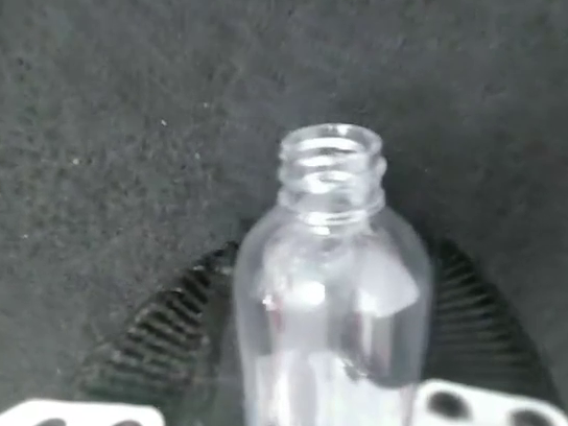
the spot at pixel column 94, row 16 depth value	96 mm.
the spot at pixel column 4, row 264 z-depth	126 mm.
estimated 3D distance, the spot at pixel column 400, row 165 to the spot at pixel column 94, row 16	73 mm.
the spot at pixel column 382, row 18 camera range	94 mm.
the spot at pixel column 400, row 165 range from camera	108 mm.
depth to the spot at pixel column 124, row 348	96 mm.
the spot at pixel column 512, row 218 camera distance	113 mm.
